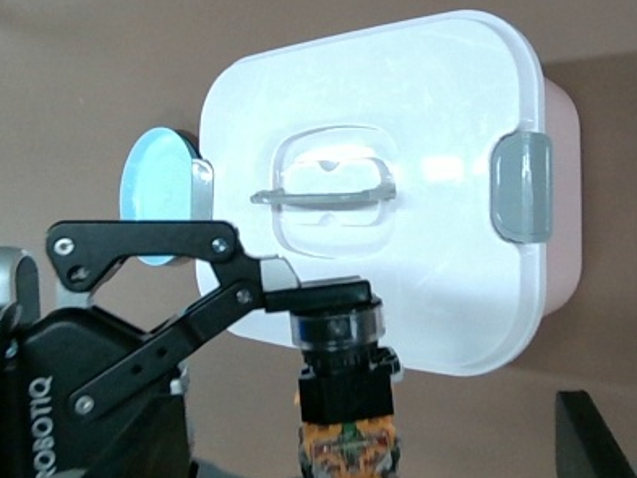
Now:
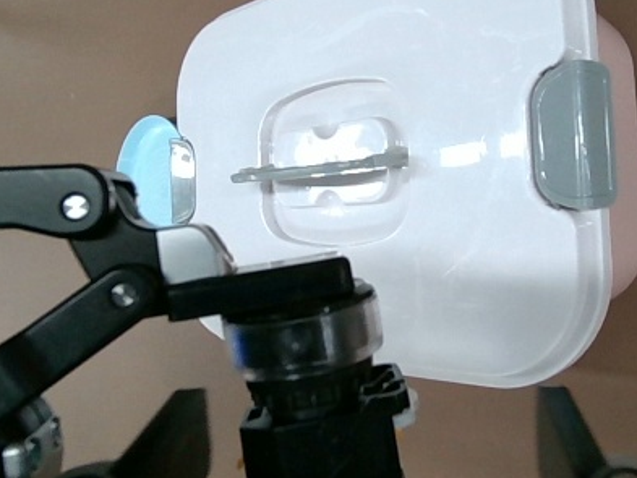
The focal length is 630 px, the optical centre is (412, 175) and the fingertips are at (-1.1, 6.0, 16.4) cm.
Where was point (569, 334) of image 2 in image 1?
[510, 337]
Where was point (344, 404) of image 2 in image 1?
[361, 367]
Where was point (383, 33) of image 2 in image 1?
[380, 92]
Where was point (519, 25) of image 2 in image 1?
[486, 99]
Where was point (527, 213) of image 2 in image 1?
[485, 243]
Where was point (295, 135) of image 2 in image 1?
[303, 166]
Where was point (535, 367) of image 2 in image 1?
[483, 360]
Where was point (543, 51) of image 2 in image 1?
[503, 121]
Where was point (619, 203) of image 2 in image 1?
[557, 237]
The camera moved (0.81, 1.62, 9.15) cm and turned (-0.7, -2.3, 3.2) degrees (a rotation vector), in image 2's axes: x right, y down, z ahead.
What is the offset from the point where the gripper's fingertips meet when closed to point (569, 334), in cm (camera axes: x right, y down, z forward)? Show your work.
In image 1: (510, 337)
Lens distortion: small
Corrected for the turn = (510, 337) rotated by (0.7, 2.3, -3.2) degrees = (544, 324)
Shift in x = 544 - 569 = -25 px
Pixels from centre = 544 - 412 = 132 px
Depth = (focal length · move right - pixels from centre · move ahead) / shift = (630 · 0.81 - 132 · 9.15) / (-25) = (510.3 - 1207.8) / (-25) = -697.5 / (-25) = 27.9 cm
Right of the camera = (x - centre x) · depth / focal length = (569 - 412) · 27.9 / 630 = 7.0 cm
Down from the camera = (y - centre y) · depth / focal length = (334 - 175) · 27.9 / 630 = 7.0 cm
Offset = (right, down, depth) - fingertips = (7.0, 7.0, 27.9) - (-1.1, 6.0, 16.4) = (8.1, 1.0, 11.5) cm
Between the fingers? no
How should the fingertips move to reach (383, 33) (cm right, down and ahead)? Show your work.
In image 1: (380, 92)
Lens distortion: small
Corrected for the turn = (380, 92) rotated by (0.7, 2.3, -3.2) degrees = (400, 85)
Shift in y = 85 - 33 = 52 px
Pixels from centre = 85 - 175 = -90 px
Depth = (focal length · move down - pixels from centre · move ahead) / shift = (630 · 1.62 - (-90) · 9.15) / 52 = (1020.6 - (-823.5)) / 52 = 1844.1 / 52 = 35.5 cm
Right of the camera = (x - centre x) · depth / focal length = (383 - 412) · 35.5 / 630 = -1.6 cm
Down from the camera = (y - centre y) · depth / focal length = (33 - 175) · 35.5 / 630 = -8.0 cm
Offset = (right, down, depth) - fingertips = (-1.6, -8.0, 35.5) - (-1.1, 6.0, 16.4) = (-0.5, -14.0, 19.1) cm
Between the fingers? no
